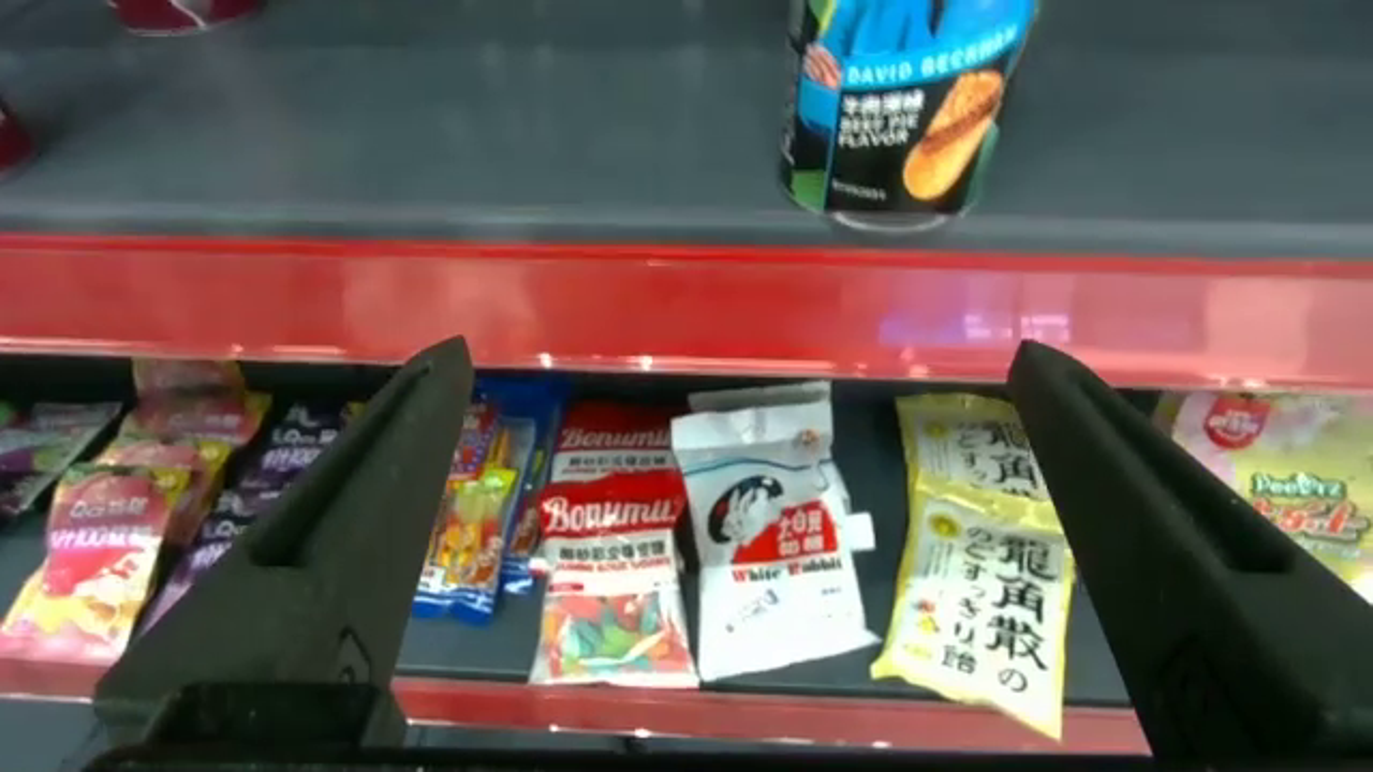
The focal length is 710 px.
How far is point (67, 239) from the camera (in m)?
0.299
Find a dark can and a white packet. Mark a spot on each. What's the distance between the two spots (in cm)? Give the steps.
Dark can: pixel (904, 61), depth ≈ 23.6 cm
White packet: pixel (784, 620), depth ≈ 54.9 cm
Offset in the image plane ≈ 29.2 cm
Depth offset = 54.9 − 23.6 = 31.3 cm
Straight-line distance = √(offset in the image plane² + depth offset²) = √(29.2² + 31.3²) = 42.8 cm
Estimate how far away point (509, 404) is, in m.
0.680
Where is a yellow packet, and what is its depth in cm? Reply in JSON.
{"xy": [983, 582], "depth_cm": 56.6}
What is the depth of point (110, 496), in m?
0.616
